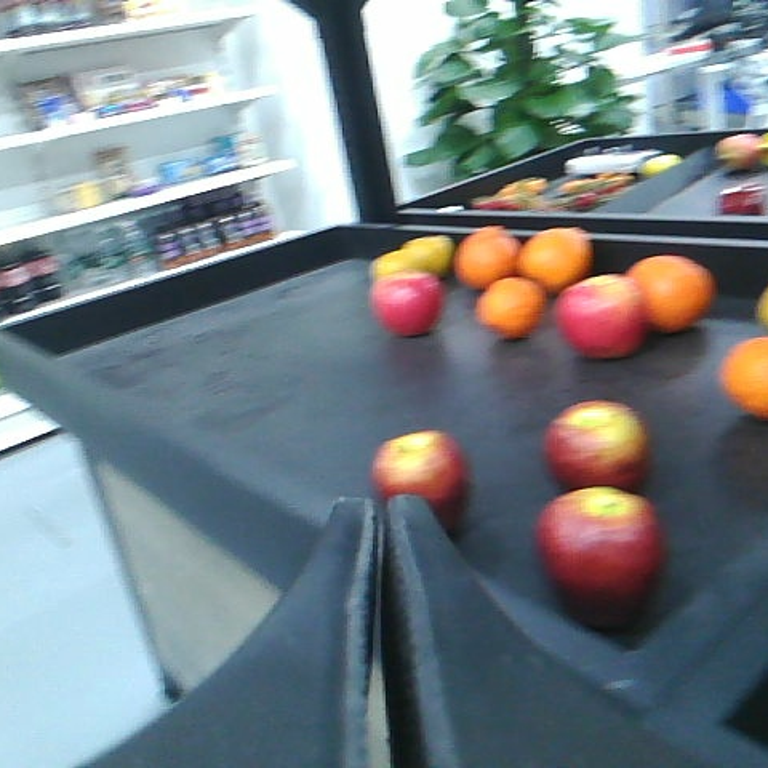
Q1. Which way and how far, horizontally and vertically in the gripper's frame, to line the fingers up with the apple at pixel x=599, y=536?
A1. right by 13.7 cm; down by 19.8 cm

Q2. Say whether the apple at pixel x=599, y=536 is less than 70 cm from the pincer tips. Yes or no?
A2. yes

